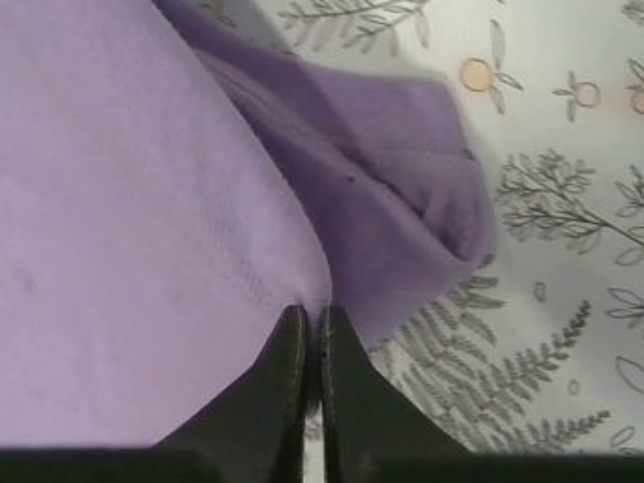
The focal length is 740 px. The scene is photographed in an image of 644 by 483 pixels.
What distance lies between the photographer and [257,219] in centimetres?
16.4

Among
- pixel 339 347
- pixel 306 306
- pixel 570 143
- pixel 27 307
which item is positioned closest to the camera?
pixel 339 347

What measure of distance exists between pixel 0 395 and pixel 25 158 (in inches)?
3.97

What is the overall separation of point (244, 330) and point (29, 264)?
0.334 feet

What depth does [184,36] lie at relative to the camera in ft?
0.727

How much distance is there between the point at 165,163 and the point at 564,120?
97mm

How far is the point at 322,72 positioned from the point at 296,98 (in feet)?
0.034

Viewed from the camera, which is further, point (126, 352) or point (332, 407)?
point (126, 352)

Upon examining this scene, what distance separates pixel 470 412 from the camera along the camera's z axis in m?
0.203

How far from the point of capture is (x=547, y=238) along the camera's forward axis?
0.602 ft

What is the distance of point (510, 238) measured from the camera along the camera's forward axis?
0.617 feet

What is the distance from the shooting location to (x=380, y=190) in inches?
7.62

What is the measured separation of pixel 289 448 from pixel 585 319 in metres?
0.124

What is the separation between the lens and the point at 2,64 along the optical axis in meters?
0.246

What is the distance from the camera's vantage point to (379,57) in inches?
7.75

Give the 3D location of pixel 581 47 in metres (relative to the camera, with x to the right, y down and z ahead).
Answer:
(0.061, -0.045, 0.171)

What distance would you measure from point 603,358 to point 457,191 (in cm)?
5.5

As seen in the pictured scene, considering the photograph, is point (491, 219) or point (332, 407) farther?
point (491, 219)

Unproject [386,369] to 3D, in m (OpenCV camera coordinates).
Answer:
(0.019, 0.037, 0.214)

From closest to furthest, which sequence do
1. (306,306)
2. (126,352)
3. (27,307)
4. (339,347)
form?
1. (339,347)
2. (306,306)
3. (126,352)
4. (27,307)

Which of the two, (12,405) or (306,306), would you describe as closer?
(306,306)

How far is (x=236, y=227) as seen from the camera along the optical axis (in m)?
0.168

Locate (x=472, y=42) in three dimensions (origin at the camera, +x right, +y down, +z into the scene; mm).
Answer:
(38, -50, 183)
